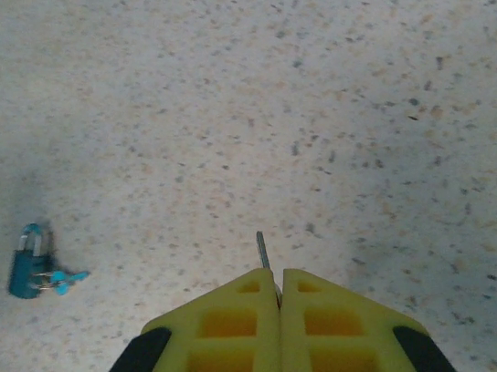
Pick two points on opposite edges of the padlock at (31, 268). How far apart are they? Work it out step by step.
True size ≈ 4.1 cm
Edge pixels: (26, 298), (39, 226)
Size in the image = √((39 − 26)² + (298 − 226)²) = 73 px
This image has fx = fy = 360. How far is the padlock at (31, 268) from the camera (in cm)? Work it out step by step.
Distance from the camera = focal length × true size / size in the image = 360 × 4.1 / 73 = 20.2 cm
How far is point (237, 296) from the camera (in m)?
0.075
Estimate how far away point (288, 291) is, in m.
0.077
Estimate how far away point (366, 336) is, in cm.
6.1
